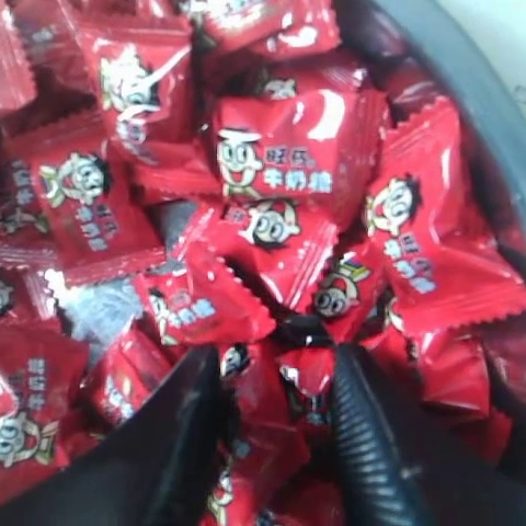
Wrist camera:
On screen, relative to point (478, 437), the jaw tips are higher.
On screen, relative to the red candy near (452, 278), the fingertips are lower.
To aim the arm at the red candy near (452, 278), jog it 0.034 m to the right and 0.028 m up.
